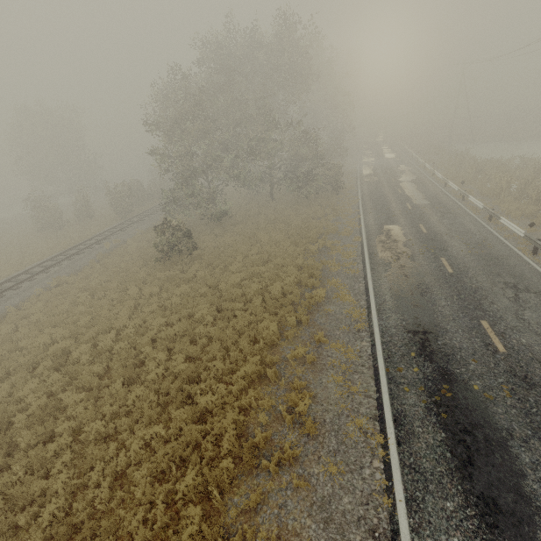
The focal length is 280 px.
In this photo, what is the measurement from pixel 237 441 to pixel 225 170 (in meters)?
19.7

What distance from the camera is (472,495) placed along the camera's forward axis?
5768 millimetres

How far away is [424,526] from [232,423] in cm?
477

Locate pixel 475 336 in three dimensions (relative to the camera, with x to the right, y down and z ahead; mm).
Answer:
(6907, 2204, 9392)

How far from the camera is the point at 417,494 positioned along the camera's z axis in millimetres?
5961

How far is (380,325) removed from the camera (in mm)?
10695

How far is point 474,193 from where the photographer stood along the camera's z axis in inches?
928

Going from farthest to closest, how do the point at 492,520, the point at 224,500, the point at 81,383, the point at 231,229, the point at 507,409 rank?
the point at 231,229
the point at 81,383
the point at 507,409
the point at 224,500
the point at 492,520

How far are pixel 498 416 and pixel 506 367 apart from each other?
1853 mm

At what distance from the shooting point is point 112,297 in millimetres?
16114

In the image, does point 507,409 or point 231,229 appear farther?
point 231,229

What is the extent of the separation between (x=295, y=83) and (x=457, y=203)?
16.6m

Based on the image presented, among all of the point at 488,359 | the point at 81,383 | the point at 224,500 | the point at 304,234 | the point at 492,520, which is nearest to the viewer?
the point at 492,520

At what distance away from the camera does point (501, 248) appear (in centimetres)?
1441

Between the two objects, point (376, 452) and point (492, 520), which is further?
point (376, 452)

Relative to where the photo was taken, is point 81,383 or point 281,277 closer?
point 81,383

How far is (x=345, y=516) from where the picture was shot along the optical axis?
5.98 m

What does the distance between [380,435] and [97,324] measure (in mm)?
12686

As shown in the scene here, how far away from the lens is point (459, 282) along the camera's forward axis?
1217cm

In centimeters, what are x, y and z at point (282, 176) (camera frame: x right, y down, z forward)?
(122, -924, 2742)

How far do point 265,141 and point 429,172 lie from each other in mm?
21582

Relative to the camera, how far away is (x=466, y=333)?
9.57 metres
